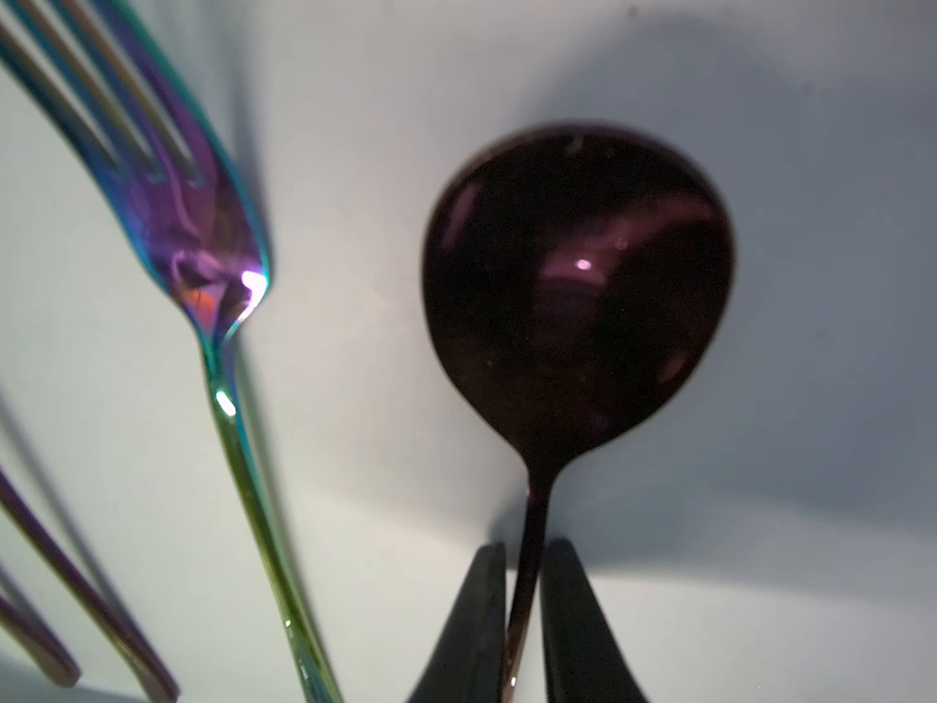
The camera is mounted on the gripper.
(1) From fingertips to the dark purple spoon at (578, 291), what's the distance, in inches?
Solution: I estimate 2.6in.
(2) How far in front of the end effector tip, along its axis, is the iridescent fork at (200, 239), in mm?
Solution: 5mm along the approach axis.
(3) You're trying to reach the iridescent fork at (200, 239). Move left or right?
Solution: Looks like left.
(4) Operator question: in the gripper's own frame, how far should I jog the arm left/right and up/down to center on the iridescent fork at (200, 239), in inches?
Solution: Shift 2.2in to the left and 2.8in up.
